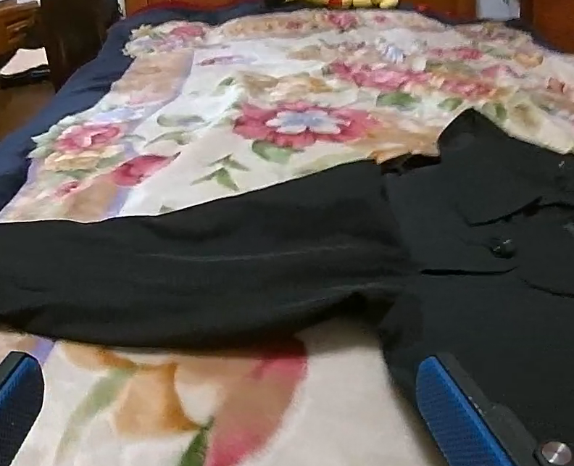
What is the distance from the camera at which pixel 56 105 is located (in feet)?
2.450

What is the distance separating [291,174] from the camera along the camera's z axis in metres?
0.454

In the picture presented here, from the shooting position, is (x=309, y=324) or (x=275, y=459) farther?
(x=309, y=324)

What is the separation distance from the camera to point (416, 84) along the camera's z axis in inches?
30.07

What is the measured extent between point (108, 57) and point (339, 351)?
43.53 inches

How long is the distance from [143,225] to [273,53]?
79.1cm

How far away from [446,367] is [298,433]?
130 mm

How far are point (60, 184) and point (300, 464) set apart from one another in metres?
0.407

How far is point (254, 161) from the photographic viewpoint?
1.564 ft

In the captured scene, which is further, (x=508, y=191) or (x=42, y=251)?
(x=508, y=191)

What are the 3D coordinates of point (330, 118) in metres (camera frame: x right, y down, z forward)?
(0.062, -0.155, 0.599)

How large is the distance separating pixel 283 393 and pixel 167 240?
16.2cm

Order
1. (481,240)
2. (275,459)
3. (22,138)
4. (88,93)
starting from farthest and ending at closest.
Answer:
(88,93) > (22,138) > (481,240) > (275,459)

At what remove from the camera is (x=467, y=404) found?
0.092m

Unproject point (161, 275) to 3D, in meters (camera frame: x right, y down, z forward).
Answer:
(-0.086, 0.029, 0.300)

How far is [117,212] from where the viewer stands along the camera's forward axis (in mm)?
396

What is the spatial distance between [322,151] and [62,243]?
0.983ft

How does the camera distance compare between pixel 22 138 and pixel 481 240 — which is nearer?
pixel 481 240

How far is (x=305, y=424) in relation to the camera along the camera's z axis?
218mm

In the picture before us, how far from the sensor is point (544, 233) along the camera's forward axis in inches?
13.30

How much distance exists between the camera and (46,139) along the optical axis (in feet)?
1.947

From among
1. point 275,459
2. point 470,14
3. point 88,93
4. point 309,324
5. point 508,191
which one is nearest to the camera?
point 275,459

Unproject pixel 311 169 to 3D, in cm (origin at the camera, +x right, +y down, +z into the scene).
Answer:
(2.6, -6.6, 46.5)
